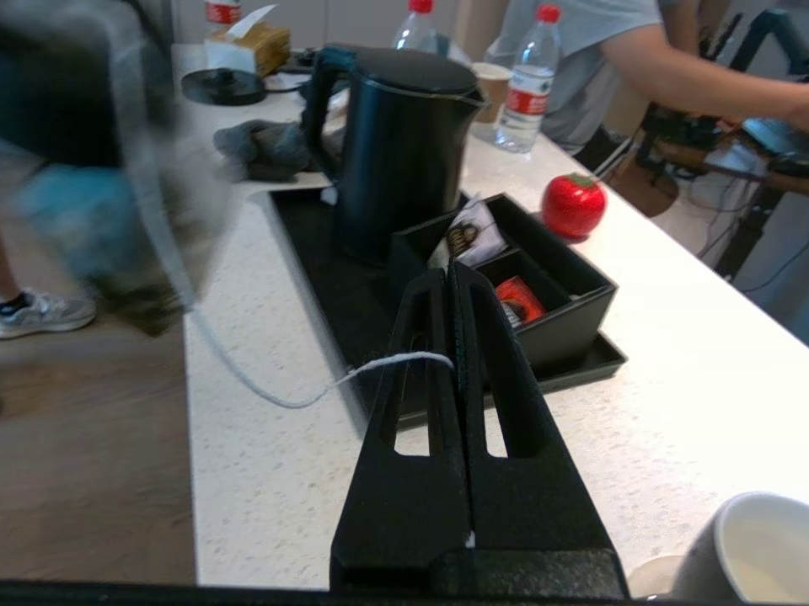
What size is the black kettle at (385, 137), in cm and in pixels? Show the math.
True size ~ 21.1 cm
Endpoints: (356, 256), (407, 51)
Apparent size = sqrt((407 - 356)**2 + (256 - 51)**2) = 211 px
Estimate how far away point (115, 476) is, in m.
1.267
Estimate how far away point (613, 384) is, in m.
0.479
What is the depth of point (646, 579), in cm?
34.0
